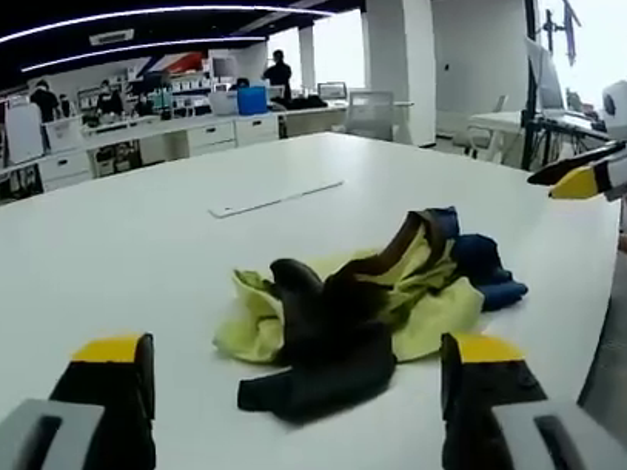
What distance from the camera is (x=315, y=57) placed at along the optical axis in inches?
222.18

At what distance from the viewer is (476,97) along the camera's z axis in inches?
165.60

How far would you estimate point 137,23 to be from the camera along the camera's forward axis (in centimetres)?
423.5

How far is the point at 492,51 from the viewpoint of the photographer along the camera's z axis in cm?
373.5

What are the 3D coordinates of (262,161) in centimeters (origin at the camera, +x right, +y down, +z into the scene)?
(-15.2, -22.2, 95.2)

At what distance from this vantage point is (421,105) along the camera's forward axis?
405.0cm

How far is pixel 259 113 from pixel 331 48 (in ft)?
12.168

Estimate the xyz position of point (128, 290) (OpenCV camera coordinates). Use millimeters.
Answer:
(-229, 75, 357)

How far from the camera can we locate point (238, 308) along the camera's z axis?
0.334 metres

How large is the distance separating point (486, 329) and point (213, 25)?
6.893 metres

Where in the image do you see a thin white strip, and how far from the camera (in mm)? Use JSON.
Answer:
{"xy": [276, 199], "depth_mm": 633}

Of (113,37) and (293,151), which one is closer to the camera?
(293,151)

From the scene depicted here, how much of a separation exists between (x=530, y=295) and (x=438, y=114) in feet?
16.869

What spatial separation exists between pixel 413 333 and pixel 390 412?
8.4 centimetres

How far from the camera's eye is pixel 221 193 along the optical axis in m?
0.685

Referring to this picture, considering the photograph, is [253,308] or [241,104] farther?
[241,104]

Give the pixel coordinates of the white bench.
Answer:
[17, 284]

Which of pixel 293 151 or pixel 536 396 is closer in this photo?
pixel 536 396

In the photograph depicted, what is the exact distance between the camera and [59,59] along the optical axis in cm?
388.2
